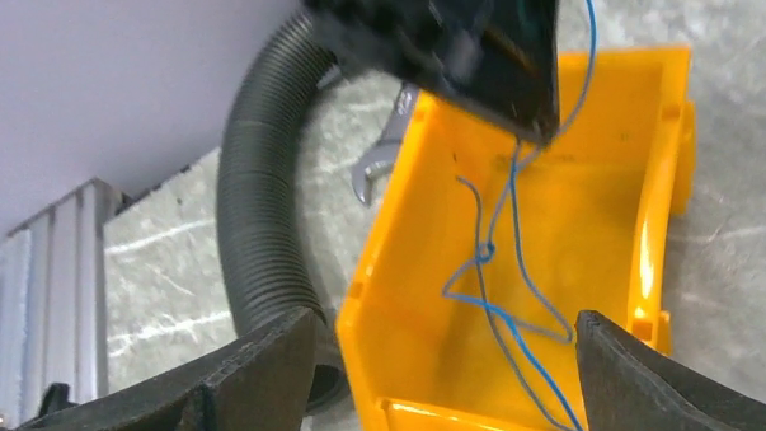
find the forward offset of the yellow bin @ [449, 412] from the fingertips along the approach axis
1.3 centimeters in the pointing direction.
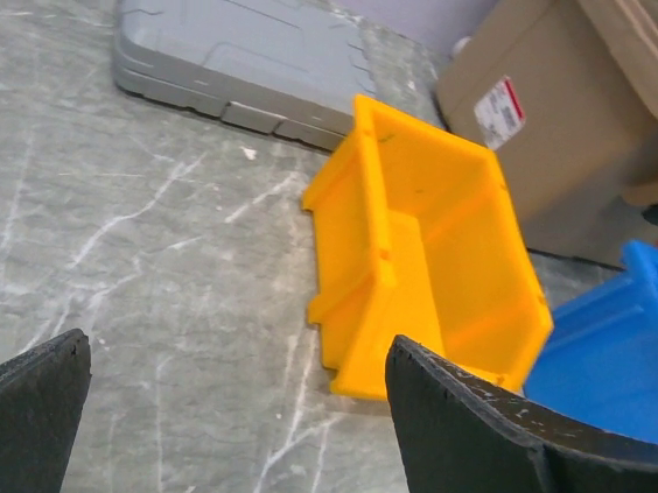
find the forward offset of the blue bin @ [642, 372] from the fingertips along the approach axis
6.5 centimeters in the pointing direction.
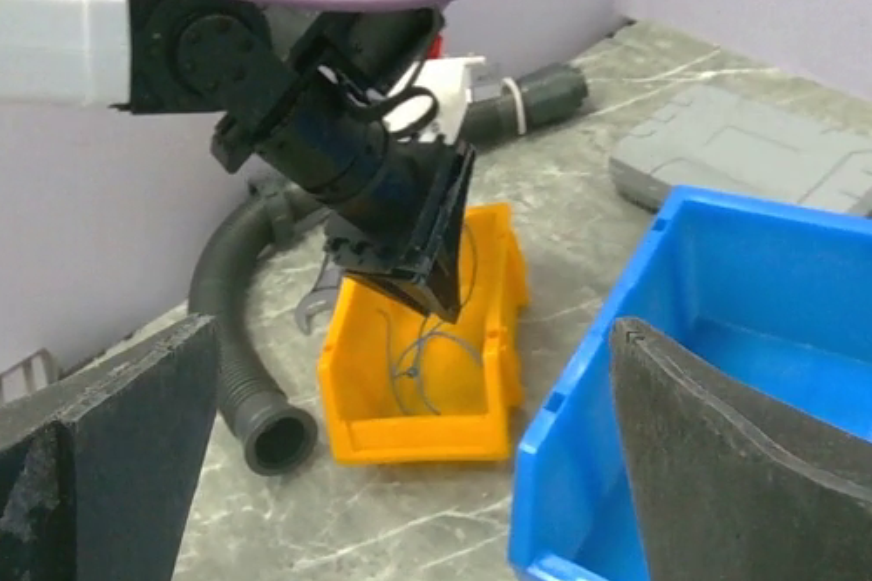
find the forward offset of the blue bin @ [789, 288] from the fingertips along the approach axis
19.3 centimeters in the pointing direction.
